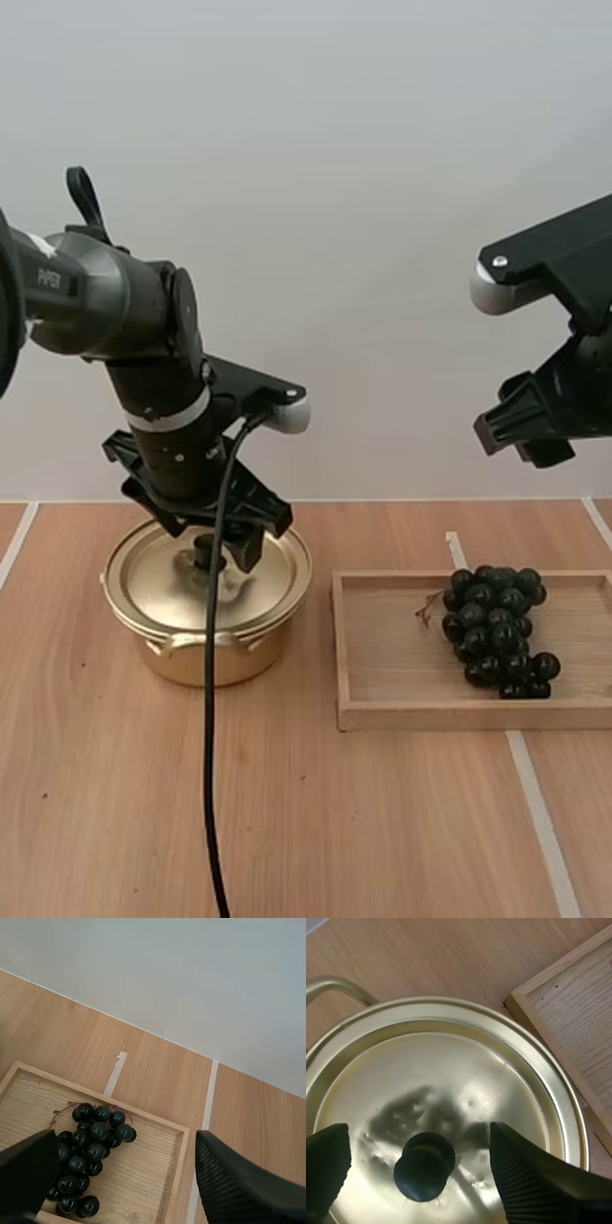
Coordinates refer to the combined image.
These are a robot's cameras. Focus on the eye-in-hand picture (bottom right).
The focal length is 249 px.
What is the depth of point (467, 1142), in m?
0.131
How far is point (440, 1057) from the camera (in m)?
0.139
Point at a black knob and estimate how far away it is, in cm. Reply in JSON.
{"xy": [423, 1165], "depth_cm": 10.6}
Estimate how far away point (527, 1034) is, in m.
0.133
